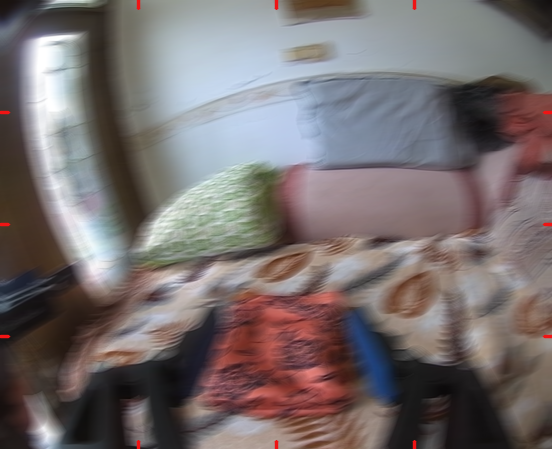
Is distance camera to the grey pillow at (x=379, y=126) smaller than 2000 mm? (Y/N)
Y

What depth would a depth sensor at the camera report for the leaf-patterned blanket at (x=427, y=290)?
Seen from the camera, the leaf-patterned blanket at (x=427, y=290) lies at a depth of 448 mm.

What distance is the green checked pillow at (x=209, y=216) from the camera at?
The distance from the camera to the green checked pillow at (x=209, y=216) is 720 mm.

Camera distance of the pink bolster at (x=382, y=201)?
The range from the camera to the pink bolster at (x=382, y=201) is 693 mm.

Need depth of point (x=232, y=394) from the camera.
The camera sees point (x=232, y=394) at a depth of 273 mm.

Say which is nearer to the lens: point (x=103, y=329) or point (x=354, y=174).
Looking at point (x=103, y=329) and point (x=354, y=174), the camera sits closer to point (x=103, y=329).

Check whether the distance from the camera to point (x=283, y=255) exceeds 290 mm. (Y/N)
Y

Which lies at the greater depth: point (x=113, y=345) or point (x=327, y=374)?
Ranking point (x=113, y=345) and point (x=327, y=374) by depth, the farther comes out as point (x=113, y=345).

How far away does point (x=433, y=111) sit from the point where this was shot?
From the lens, point (x=433, y=111) is about 629 mm away.

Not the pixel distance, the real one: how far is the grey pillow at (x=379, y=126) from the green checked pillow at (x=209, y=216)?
The distance of the grey pillow at (x=379, y=126) from the green checked pillow at (x=209, y=216) is about 678 mm.

